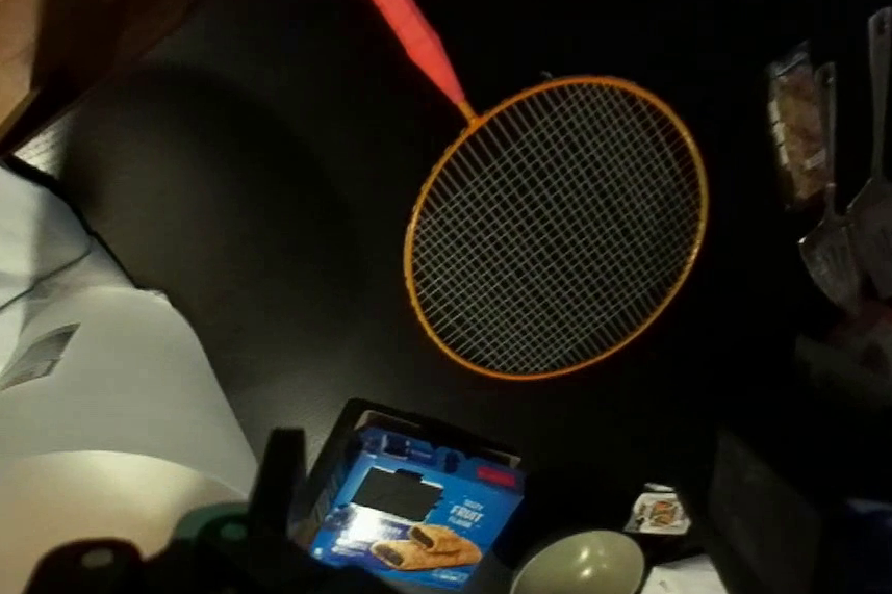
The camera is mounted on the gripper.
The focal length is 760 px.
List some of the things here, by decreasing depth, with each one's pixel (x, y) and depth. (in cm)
- small white packet: [659, 511]; 92.9 cm
- blue snack box: [403, 507]; 79.2 cm
- metal spatula: [826, 252]; 78.3 cm
- plastic food bag: [796, 130]; 69.9 cm

